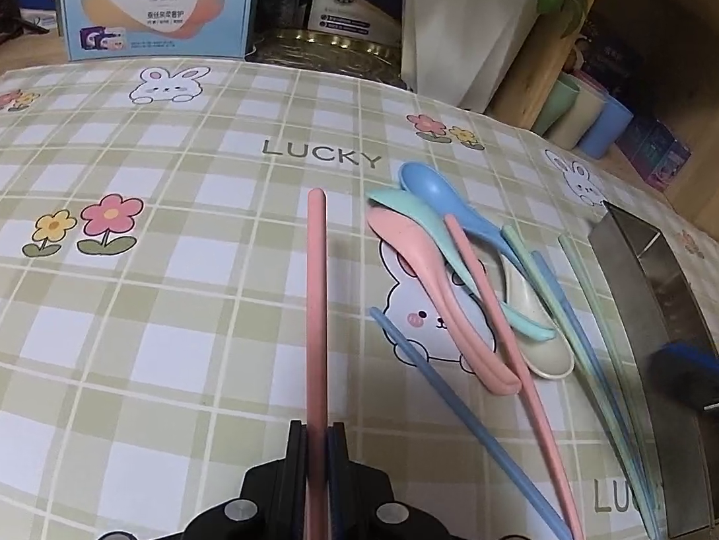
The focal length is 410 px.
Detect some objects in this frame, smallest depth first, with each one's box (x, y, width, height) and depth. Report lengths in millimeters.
- white spoon: [500, 254, 74, 126], 201 mm
- pink spoon: [366, 206, 156, 189], 231 mm
- mint green spoon: [366, 188, 191, 154], 236 mm
- blue spoon: [398, 162, 128, 115], 267 mm
- green chopstick: [558, 234, 99, 272], 286 mm
- blue cup: [576, 96, 57, 63], 420 mm
- dark blue box: [570, 15, 73, 84], 487 mm

